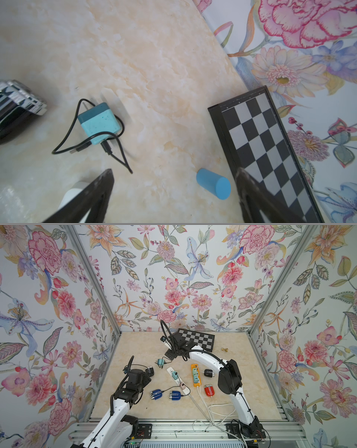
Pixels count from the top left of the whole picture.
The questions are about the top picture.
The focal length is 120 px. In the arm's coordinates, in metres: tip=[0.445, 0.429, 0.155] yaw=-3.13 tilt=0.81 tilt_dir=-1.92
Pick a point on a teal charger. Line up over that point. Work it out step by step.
Teal charger: pixel (99, 123)
Where the gripper would land: (147, 160)
Gap right in the image ≈ -0.075 m
Gap up in the image ≈ 0.049 m
Image right, in the arm's axes = (cos(yaw), sin(yaw)) = (cos(-3.13), sin(-3.13)) = (-1.000, -0.012)
Image up, in the arm's axes = (-sin(yaw), cos(yaw)) = (0.012, -1.000)
Move = gap right × image right + gap up × image up = -0.075 × (-1.000, -0.012) + 0.049 × (0.012, -1.000) = (0.076, -0.048) m
Goal = tip + move = (0.445, 0.429) + (0.076, -0.048) = (0.521, 0.381) m
Distance to move = √(0.076² + (-0.048)²) = 0.090 m
Lined up before moving (within 0.02 m)? 0.090 ≥ 0.02, so no
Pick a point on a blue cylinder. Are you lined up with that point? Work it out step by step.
Blue cylinder: pixel (213, 183)
Where the gripper would land: (147, 160)
Gap right in the image ≈ 0.099 m
Gap up in the image ≈ -0.030 m
Image right, in the arm's axes = (cos(yaw), sin(yaw)) = (cos(-3.13), sin(-3.13)) = (-1.000, -0.012)
Image up, in the arm's axes = (-sin(yaw), cos(yaw)) = (0.012, -1.000)
Move = gap right × image right + gap up × image up = 0.099 × (-1.000, -0.012) + (-0.030) × (0.012, -1.000) = (-0.099, 0.029) m
Goal = tip + move = (0.445, 0.429) + (-0.099, 0.029) = (0.346, 0.458) m
Distance to move = √((-0.099)² + 0.029²) = 0.103 m
Lined up (within 0.02 m)? 0.103 ≥ 0.02, so no
